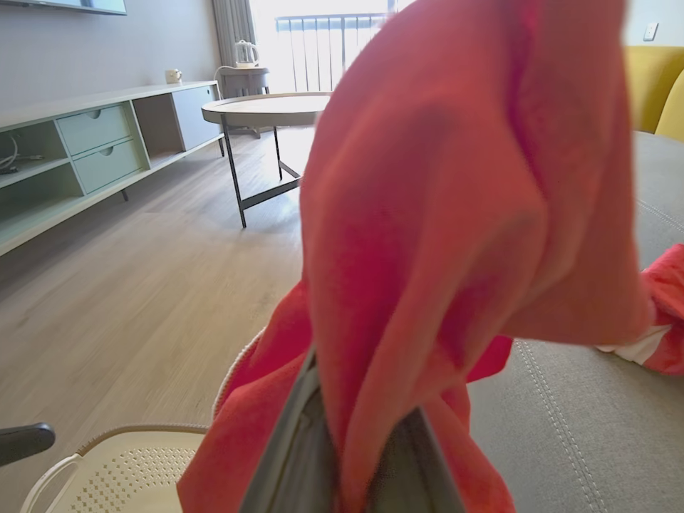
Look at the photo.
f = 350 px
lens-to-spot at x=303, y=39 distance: 3.431 m
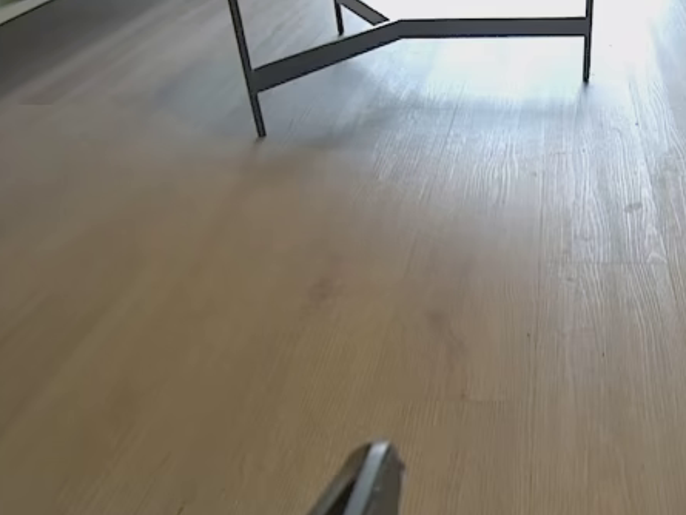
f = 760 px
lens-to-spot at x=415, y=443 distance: 0.779 m
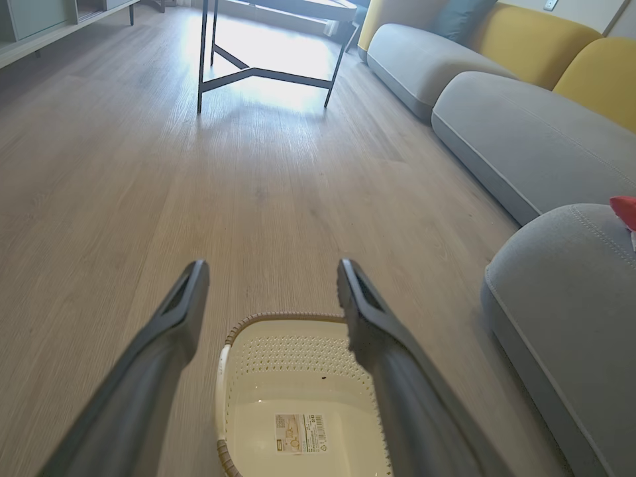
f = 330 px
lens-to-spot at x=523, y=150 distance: 1.202 m
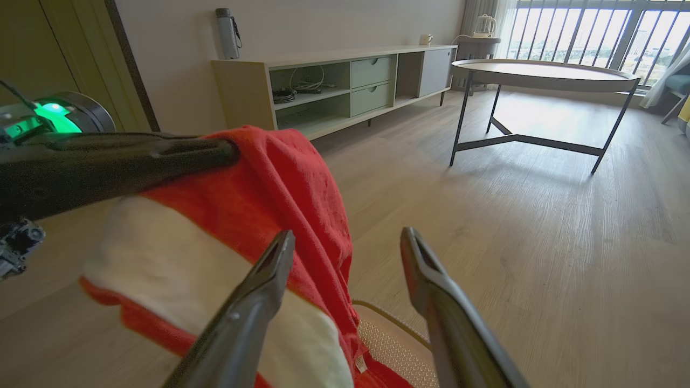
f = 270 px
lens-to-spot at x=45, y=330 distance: 0.655 m
